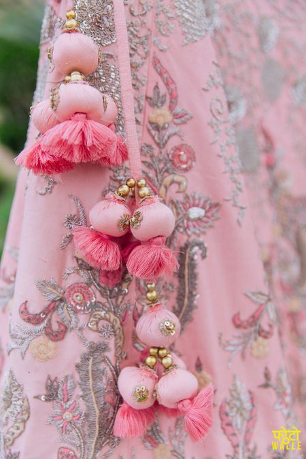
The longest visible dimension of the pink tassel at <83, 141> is 53 millimetres.
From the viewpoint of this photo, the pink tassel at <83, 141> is 375 millimetres away.
